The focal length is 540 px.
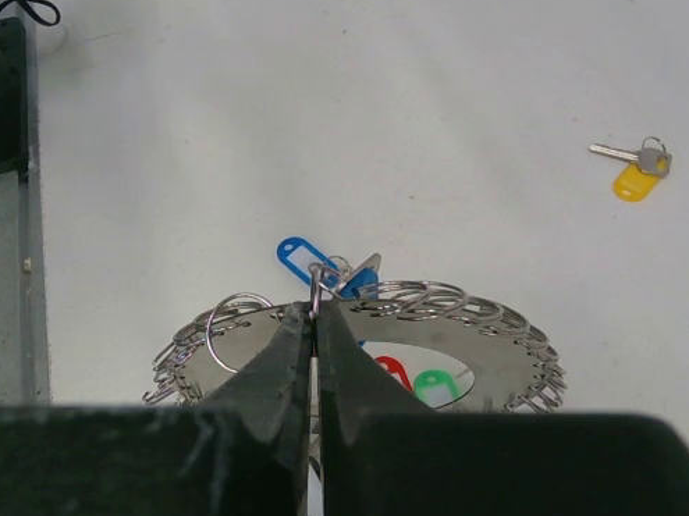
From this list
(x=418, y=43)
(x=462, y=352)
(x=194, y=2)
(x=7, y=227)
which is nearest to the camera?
(x=462, y=352)

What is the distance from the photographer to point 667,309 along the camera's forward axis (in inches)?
12.80

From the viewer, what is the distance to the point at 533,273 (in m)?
0.341

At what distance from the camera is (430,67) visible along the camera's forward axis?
448mm

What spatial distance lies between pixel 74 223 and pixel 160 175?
0.069m

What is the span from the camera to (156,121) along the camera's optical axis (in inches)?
16.79

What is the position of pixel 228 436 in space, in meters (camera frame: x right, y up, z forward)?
(-0.007, -0.011, 0.033)

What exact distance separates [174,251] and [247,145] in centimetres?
10.3

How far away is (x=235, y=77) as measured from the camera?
0.451 m

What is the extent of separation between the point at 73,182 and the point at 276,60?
19.5cm

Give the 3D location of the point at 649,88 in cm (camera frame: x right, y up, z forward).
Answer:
(23.6, 13.2, 42.5)

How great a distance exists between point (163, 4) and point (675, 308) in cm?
49.8

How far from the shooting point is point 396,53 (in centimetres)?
46.0

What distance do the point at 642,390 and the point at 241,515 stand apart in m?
0.317

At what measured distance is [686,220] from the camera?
358mm

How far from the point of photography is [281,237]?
36.2 cm

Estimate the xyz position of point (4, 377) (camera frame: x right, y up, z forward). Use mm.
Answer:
(-207, -73, 320)

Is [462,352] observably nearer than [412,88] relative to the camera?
Yes

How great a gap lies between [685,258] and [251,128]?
31.1 centimetres

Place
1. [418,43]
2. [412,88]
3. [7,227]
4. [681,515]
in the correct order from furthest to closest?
1. [418,43]
2. [412,88]
3. [7,227]
4. [681,515]

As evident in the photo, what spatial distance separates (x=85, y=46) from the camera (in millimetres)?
484

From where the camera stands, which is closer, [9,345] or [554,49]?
[9,345]

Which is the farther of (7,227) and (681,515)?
(7,227)
